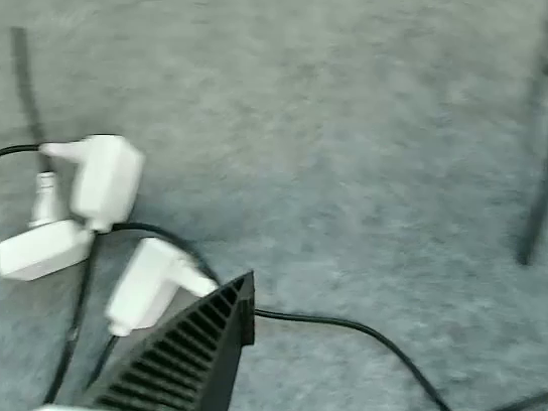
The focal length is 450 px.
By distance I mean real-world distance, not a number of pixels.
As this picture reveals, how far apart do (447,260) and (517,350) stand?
5.3cm

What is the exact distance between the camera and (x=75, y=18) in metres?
0.330

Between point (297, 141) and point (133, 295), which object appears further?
point (297, 141)

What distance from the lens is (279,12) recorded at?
293mm

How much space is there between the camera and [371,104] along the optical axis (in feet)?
0.867

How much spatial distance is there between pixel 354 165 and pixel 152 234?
0.419 feet

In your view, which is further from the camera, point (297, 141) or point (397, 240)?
point (297, 141)

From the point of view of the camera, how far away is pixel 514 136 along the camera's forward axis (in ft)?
0.797

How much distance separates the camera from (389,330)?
23.4cm

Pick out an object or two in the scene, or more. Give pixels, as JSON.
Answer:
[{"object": "thin black cord", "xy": [358, 327]}]

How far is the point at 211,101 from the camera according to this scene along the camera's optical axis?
0.290m

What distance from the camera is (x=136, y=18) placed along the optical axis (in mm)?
318

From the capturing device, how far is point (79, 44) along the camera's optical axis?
323 mm

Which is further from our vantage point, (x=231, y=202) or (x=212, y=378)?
(x=231, y=202)

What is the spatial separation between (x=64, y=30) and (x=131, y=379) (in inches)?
12.28

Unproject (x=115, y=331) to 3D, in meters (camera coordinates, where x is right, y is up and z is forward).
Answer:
(-0.086, -0.068, 0.245)

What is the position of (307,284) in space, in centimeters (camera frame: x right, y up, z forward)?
(1.9, -4.4, 24.9)

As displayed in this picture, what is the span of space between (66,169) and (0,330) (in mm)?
110
